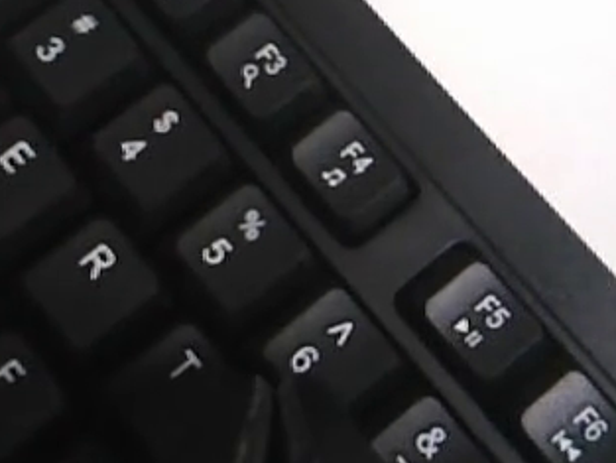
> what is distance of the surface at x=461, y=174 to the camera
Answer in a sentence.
The depth of the surface at x=461, y=174 is 5.5 in.
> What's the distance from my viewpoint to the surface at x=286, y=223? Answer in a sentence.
The surface at x=286, y=223 appears at a camera distance of 5.3 in.
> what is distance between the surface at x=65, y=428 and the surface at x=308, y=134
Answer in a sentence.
Between the surface at x=65, y=428 and the surface at x=308, y=134, the distance is 2.0 in.
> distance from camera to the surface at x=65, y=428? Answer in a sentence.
The surface at x=65, y=428 is at a depth of 5.0 in.
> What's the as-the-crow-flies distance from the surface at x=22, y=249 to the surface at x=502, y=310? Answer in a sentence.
The direct distance between the surface at x=22, y=249 and the surface at x=502, y=310 works out to 2.6 in.
